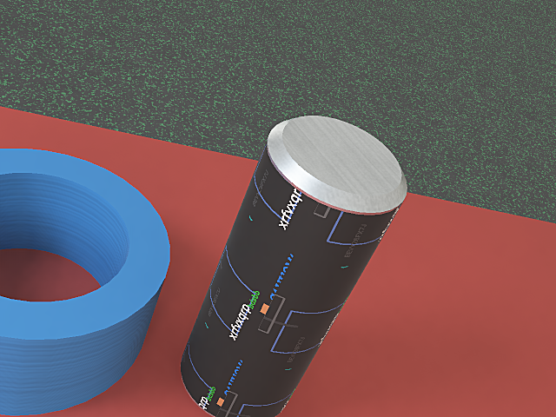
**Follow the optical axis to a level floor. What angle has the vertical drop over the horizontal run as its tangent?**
36 degrees

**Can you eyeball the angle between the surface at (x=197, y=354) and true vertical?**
0 degrees

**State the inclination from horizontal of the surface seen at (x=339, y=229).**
90 degrees

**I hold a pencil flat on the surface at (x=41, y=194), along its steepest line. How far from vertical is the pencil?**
0 degrees

